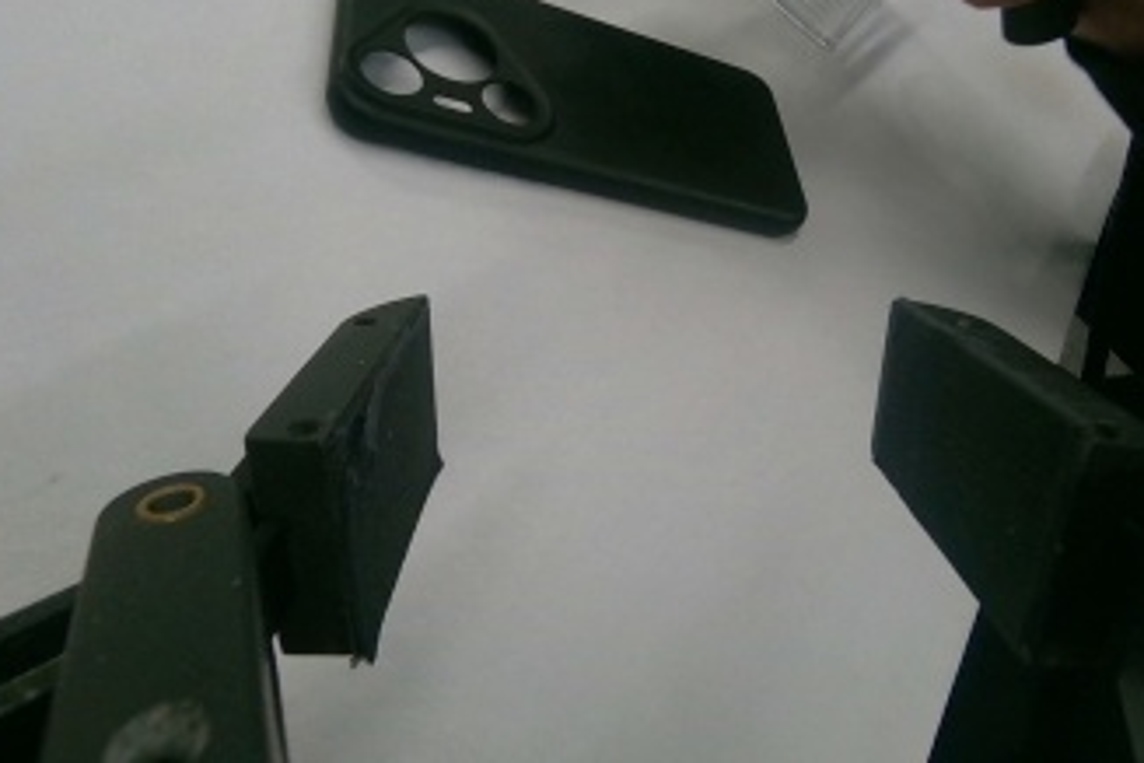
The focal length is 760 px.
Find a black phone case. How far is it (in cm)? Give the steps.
Location: (603, 113)
Endpoints: (336, 31), (797, 185)
Size in the image = √((797 - 336)² + (185 - 31)²) = 486 px
True size ≈ 16.3 cm
Depth = focal length · true size / size in the image = 760 · 16.3 / 486 = 25.5 cm
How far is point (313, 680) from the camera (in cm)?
14.4
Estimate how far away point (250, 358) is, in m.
0.17
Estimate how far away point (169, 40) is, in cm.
20.2
